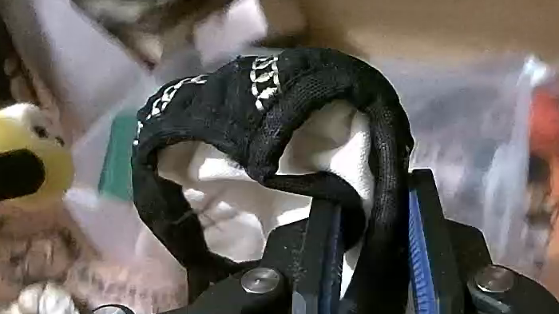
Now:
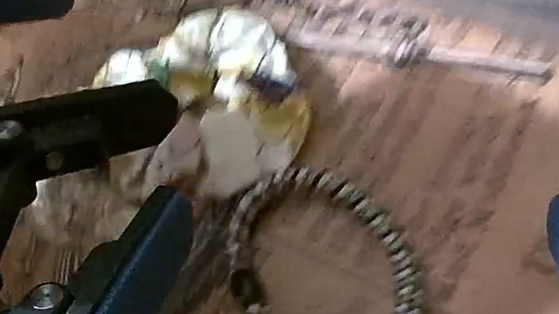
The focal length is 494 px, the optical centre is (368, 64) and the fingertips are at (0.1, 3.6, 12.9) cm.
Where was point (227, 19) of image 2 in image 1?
[48, 291]
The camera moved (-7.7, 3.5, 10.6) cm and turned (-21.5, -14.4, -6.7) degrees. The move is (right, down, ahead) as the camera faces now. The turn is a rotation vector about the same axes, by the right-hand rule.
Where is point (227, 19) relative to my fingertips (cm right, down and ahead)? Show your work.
Same point in image 1: (48, 291)
Lens distortion: too large to triangulate
Estimated depth: about 18.9 cm
Right of the camera: about -5.6 cm
Down from the camera: about -1.8 cm
From the fingertips = (right, down, depth) - fingertips = (-5.6, -1.8, 18.9) - (0.1, 3.6, 12.9) = (-5.7, -5.4, 6.0) cm
Between the fingers? no
